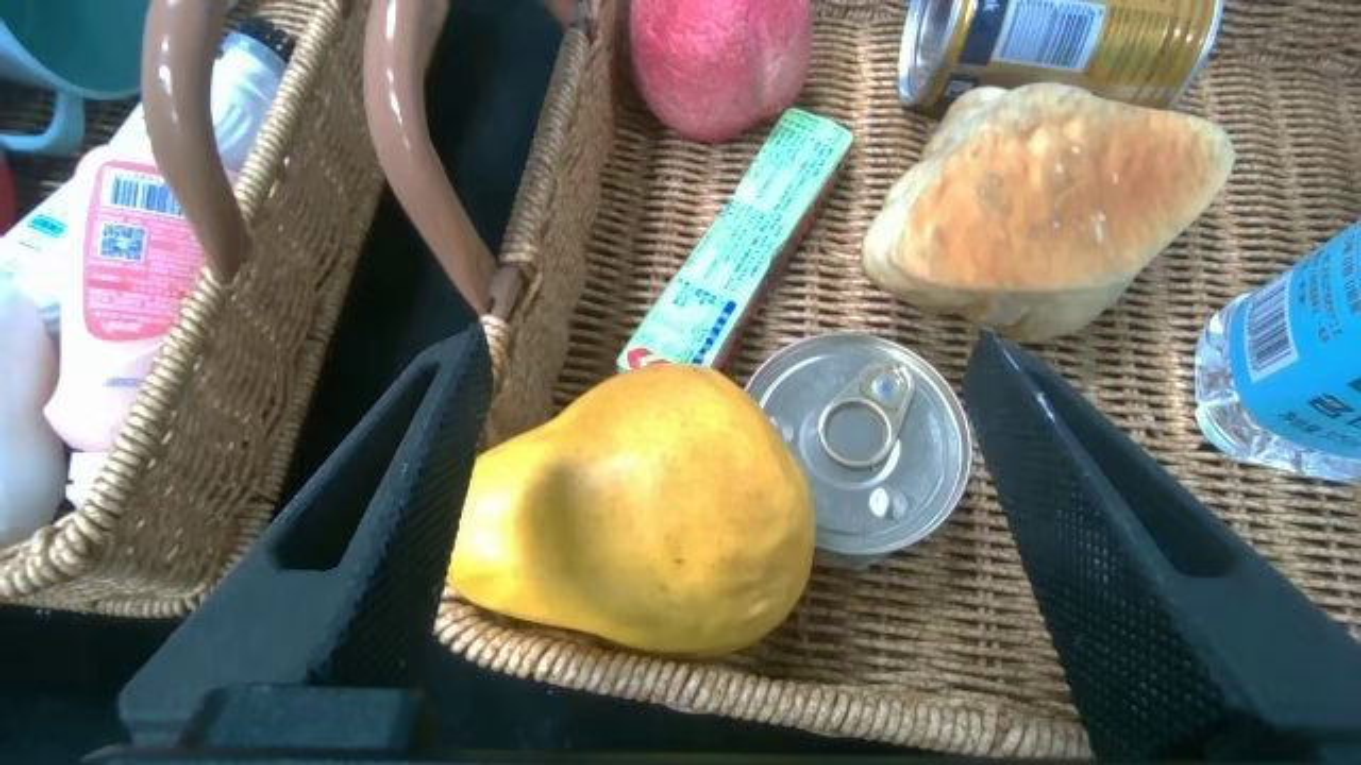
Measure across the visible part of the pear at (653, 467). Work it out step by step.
Real size ≈ 6.5 cm
Edges: (610, 642), (680, 364)
Apparent size = √((680 - 610)² + (642 - 364)²) = 287 px
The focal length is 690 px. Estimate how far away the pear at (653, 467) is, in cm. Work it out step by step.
Distance = focal length · real size / apparent size = 690 · 6.5 / 287 = 15.6 cm
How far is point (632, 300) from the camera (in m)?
0.26
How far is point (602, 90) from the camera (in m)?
0.26
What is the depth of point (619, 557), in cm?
14.3
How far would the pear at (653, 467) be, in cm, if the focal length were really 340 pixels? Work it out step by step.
Distance = focal length · real size / apparent size = 340 · 6.5 / 287 = 7.7 cm
